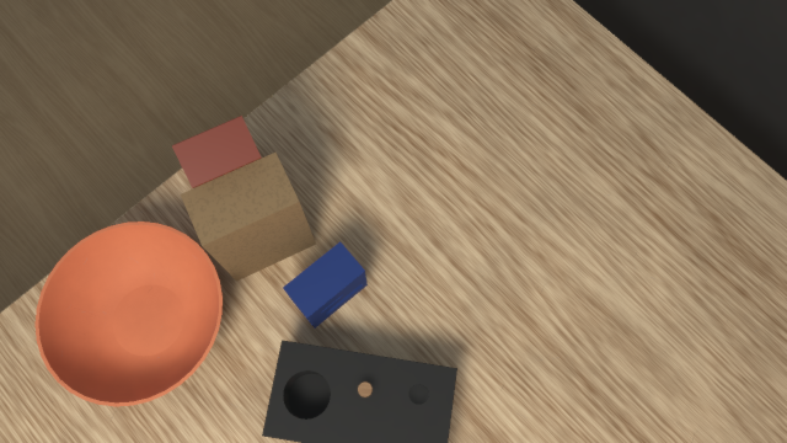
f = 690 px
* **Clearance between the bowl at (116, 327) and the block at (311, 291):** 5.3 centimeters
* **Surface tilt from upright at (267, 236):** 0°
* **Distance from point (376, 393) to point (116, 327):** 25.4 centimeters
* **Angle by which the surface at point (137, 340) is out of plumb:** 90°
